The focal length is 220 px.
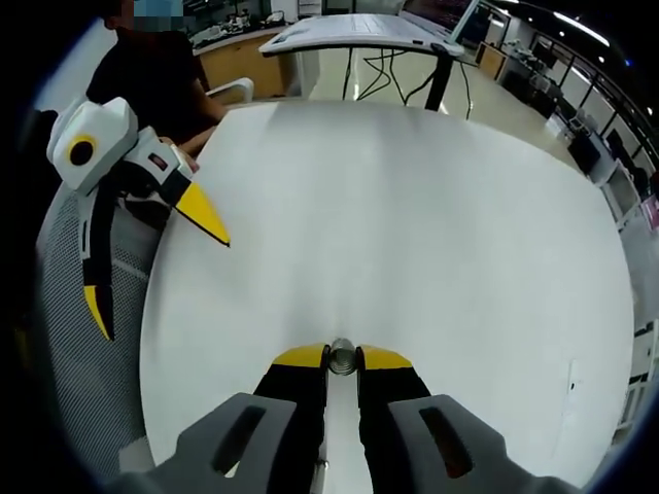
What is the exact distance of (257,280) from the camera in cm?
19.3

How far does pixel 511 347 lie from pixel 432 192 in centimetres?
20.1

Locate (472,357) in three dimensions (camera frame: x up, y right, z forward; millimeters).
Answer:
(-102, 128, 162)

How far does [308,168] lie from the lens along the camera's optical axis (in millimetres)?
247

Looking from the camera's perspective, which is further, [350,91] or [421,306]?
[350,91]

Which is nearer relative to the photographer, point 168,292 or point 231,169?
point 168,292

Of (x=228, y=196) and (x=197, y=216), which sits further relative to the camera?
(x=228, y=196)

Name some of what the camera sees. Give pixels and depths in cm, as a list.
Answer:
- spring [343,358]: 10.9 cm

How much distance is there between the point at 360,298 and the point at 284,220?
109 mm

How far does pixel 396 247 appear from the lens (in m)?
0.21

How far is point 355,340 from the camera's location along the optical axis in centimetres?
17.3

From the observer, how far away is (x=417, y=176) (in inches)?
9.63

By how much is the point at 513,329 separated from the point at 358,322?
175mm

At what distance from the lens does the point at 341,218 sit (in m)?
0.22

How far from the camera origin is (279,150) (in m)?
0.26

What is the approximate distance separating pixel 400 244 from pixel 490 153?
262 millimetres

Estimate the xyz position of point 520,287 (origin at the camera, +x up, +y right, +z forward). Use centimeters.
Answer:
(-4.3, 21.4, 18.8)

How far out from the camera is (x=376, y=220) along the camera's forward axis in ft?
0.72
